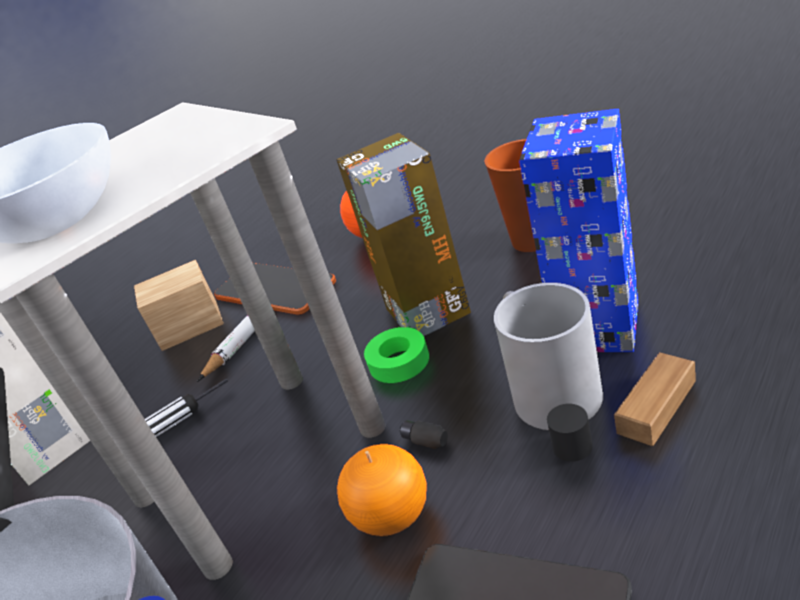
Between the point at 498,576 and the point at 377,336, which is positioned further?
the point at 377,336

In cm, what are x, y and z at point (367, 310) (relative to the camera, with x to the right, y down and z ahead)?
(-3.6, 1.2, 83.1)

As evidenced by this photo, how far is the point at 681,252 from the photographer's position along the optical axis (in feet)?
2.519

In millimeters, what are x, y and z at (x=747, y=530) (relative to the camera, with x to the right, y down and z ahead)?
(233, 154, 502)

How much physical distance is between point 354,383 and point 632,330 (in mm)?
250

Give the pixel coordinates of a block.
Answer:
(655,398)

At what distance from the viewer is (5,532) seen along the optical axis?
54.4cm

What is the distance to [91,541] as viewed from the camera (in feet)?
1.825

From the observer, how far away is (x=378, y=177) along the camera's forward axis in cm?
66.6

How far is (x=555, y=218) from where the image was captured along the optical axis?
607 millimetres

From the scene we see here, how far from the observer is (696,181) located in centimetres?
87.0

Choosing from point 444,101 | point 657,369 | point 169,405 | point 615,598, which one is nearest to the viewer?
point 615,598

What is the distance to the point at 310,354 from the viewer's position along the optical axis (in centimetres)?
79.2

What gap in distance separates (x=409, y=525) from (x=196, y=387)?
33.4 centimetres

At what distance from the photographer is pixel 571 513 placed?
54.9 cm

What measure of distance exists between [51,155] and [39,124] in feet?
5.173

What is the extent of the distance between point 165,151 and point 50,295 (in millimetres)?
144
